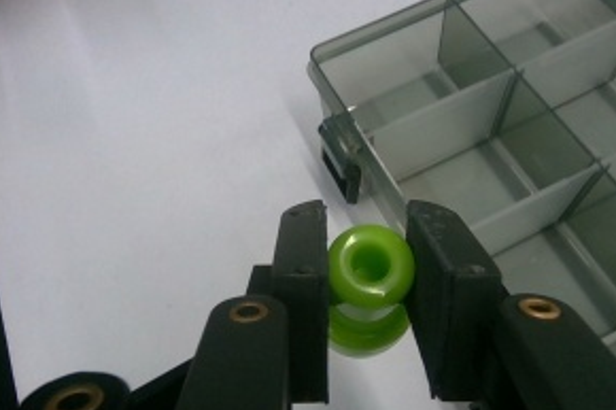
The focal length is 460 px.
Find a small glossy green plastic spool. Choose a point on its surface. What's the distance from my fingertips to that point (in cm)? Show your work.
Where the fingertips would meet: pixel (369, 277), depth: about 11.2 cm
Small glossy green plastic spool: pixel (372, 260), depth: about 10.0 cm
Forward = object depth - fingertip depth = 10.0 - 11.2 = -1.2 cm
Right of the fingertips: about 0.0 cm
Down from the fingertips: about -0.4 cm
Total distance = sqrt(forward^2 + right^2 + down^2) = sqrt((-1.2)^2 + 0.0^2 + (-0.4)^2) = 1.3 cm
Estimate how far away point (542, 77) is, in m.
0.184
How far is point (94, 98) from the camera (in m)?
0.242
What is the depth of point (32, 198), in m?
0.221
